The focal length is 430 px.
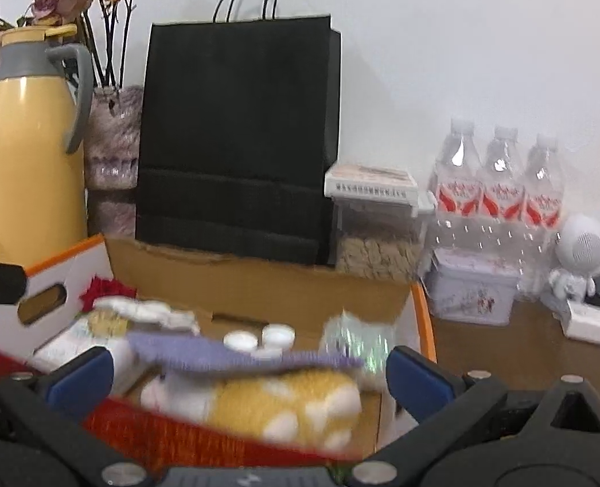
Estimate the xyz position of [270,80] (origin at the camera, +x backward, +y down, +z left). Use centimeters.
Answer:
(-48.4, -19.4, 3.2)

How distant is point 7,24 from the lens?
45.3 centimetres

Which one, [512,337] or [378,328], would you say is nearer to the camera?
[378,328]

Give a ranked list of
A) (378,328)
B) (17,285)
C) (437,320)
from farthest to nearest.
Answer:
(437,320) > (378,328) > (17,285)

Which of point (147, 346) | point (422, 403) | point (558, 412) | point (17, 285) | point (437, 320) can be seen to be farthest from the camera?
point (437, 320)

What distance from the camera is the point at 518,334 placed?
1.478 feet

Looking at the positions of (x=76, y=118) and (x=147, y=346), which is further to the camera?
(x=76, y=118)

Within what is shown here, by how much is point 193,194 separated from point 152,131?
0.344ft

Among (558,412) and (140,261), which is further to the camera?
(140,261)

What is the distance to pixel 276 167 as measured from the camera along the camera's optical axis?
507 millimetres

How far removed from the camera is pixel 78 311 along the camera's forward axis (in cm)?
38.1

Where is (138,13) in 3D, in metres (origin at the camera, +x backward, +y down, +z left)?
(-0.601, -0.386, 0.258)

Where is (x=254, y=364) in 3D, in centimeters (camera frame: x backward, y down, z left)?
(-24.3, 7.1, 2.6)

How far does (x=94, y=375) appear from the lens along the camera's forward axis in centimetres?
10.9

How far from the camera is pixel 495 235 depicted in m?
0.533

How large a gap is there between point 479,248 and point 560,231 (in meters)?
0.126

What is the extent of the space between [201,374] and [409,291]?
8.45 inches

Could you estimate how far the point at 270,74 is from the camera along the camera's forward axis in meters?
0.483

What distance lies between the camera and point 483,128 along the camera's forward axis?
0.549 m

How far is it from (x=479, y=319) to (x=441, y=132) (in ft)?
0.854

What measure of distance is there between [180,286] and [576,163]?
1.856 ft

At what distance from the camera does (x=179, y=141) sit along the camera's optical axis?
21.01 inches

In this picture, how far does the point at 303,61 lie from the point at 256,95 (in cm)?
7.2
